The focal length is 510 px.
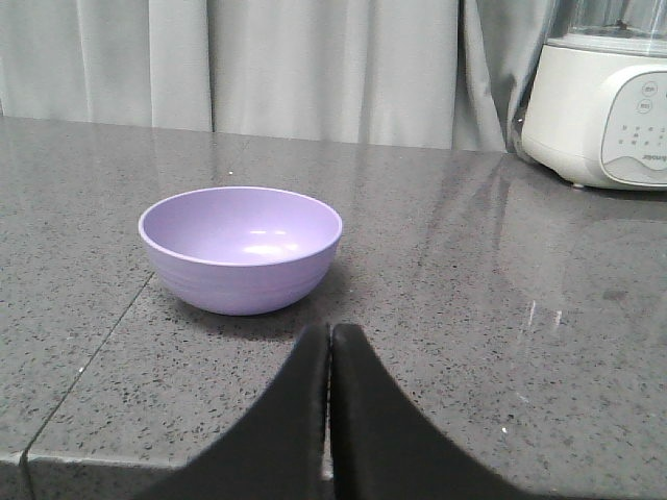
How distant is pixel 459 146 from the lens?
826mm

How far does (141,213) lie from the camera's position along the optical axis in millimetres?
491

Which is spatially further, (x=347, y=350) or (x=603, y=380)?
(x=603, y=380)

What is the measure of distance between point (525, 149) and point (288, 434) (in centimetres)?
73.8

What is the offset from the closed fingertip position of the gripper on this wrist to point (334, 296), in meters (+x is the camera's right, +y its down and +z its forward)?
(0.001, 0.015, 0.252)

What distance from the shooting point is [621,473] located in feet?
0.80

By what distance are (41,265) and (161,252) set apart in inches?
5.99

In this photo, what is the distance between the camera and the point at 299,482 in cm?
6.1

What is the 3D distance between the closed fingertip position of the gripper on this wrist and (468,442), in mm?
168

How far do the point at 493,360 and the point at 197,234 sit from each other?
222 mm

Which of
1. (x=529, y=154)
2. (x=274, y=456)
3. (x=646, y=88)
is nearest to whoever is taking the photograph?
(x=274, y=456)

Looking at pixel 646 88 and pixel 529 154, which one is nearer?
pixel 646 88

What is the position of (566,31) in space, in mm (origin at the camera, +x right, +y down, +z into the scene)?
(315, -273, 702)

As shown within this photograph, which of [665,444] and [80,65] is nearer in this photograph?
[665,444]

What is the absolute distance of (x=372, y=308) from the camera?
362 mm

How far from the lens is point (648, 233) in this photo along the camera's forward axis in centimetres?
53.4

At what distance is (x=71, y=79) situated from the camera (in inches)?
31.43

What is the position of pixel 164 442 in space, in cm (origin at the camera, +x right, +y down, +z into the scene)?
(-7.8, 9.7, 24.3)

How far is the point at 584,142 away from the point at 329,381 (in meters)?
0.62

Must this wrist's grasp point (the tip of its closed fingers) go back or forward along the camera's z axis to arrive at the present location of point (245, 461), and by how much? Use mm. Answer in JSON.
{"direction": "back", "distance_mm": 55}

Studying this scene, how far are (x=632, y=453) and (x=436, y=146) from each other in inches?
24.12

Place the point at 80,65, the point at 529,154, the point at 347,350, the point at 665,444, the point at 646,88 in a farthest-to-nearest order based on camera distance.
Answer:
the point at 80,65 → the point at 529,154 → the point at 646,88 → the point at 665,444 → the point at 347,350

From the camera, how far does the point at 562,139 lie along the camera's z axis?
0.65 meters

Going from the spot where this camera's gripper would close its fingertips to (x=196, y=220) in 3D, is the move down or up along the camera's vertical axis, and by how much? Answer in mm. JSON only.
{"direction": "up", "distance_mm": 40}

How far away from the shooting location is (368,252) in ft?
1.46

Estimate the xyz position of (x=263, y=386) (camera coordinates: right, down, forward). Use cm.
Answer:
(-3.7, 8.3, 28.1)

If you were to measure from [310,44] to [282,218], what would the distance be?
1.494 feet
